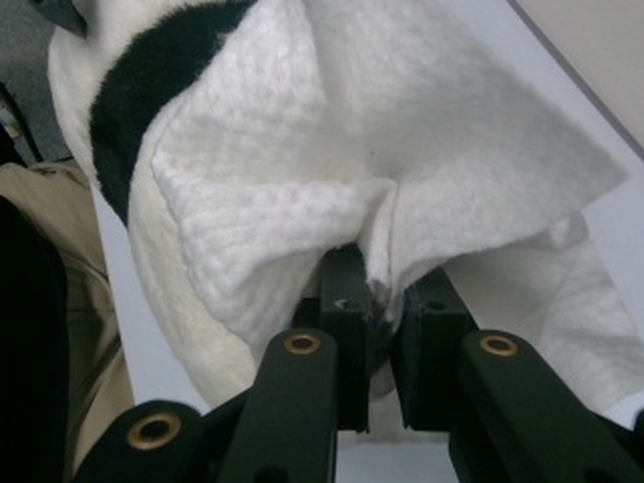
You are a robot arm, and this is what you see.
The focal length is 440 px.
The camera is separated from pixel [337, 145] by 8.9 cm.
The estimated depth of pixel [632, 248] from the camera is 24.0 cm.
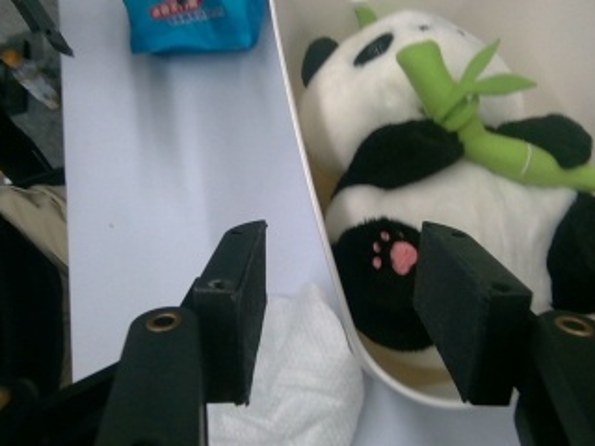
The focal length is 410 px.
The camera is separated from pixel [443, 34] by 22.3 cm.
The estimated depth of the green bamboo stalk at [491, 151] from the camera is 18.9 cm.
